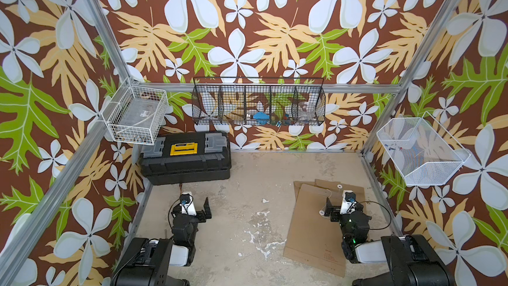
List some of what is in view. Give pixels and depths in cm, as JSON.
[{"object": "white mesh basket", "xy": [410, 141], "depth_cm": 90.5}, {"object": "black toolbox yellow latch", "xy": [183, 157], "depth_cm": 97.7}]
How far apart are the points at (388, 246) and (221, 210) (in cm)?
67.9
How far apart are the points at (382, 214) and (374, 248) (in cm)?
47.2
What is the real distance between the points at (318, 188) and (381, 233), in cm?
32.4
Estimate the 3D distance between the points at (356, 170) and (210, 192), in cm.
78.1
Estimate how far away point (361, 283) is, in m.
0.652
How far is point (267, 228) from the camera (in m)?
0.940
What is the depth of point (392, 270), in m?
0.489
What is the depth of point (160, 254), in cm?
48.1
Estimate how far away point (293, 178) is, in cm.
111.6
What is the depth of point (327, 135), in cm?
118.9
